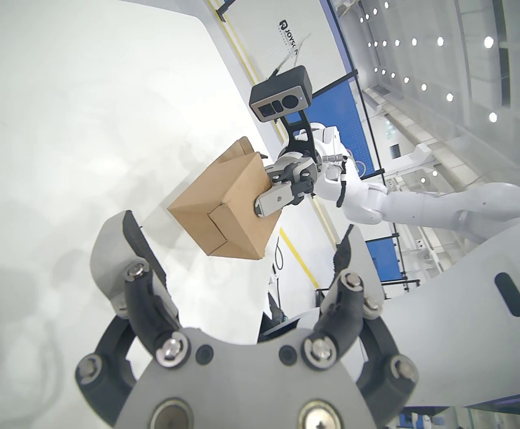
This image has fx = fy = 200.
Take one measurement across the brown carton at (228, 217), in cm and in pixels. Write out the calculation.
Actual size ≈ 10.6 cm
Endpoints: (198, 245), (269, 180)
Size in pixels = √((269 - 198)² + (245 - 180)²) = 96 px
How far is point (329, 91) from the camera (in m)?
2.497
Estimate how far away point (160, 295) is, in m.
0.073
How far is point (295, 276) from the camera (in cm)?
205.5
